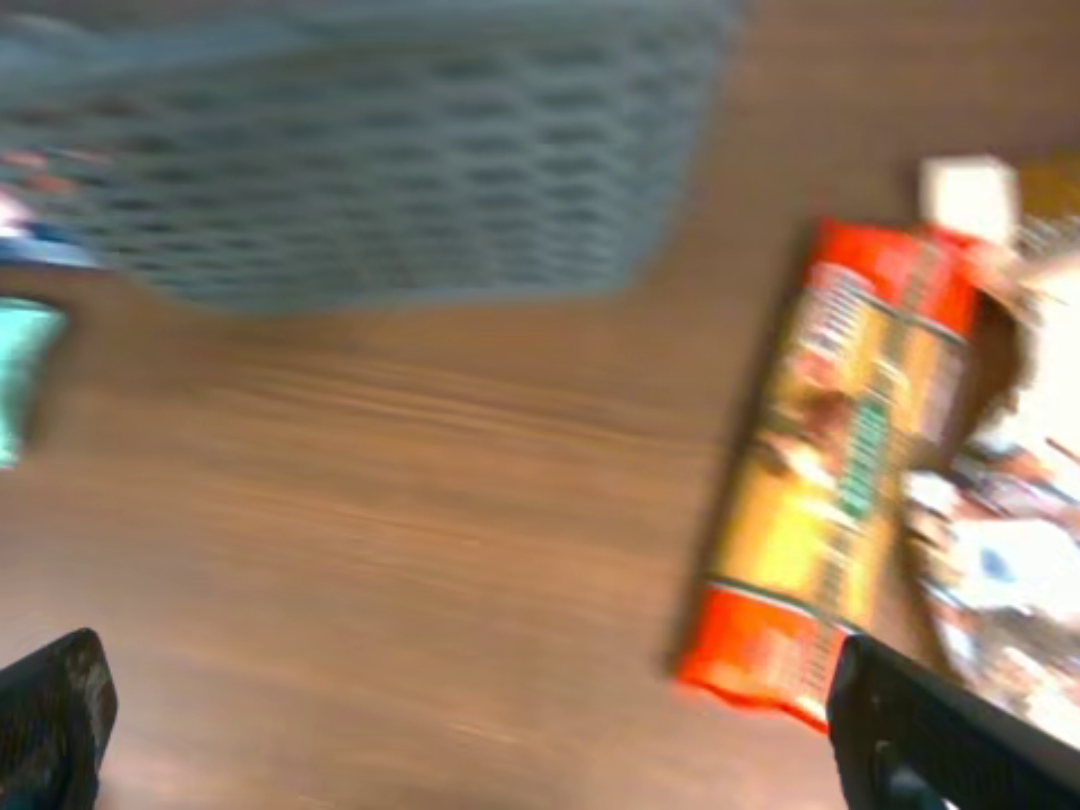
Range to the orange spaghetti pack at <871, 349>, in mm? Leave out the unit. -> 409
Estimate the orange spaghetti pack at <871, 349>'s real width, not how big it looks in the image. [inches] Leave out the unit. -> 3.1
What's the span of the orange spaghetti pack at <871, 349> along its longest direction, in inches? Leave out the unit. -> 11.2
